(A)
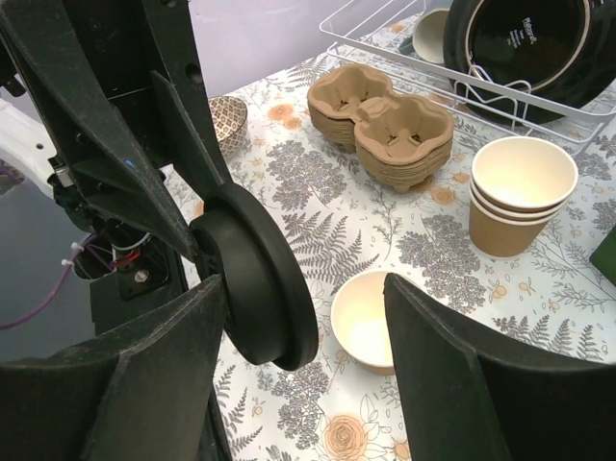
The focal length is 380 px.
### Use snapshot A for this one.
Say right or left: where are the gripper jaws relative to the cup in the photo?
left

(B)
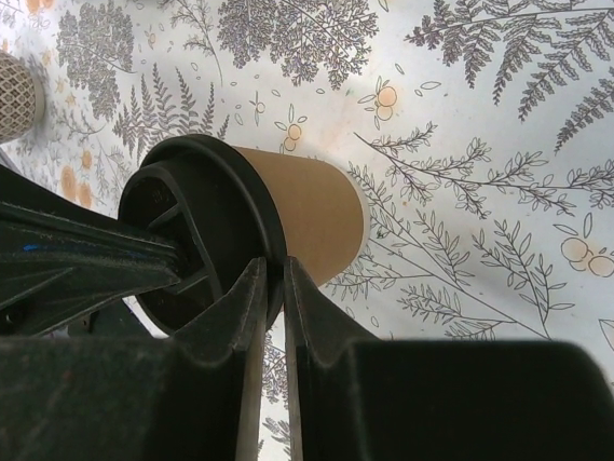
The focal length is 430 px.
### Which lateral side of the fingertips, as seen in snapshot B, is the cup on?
left

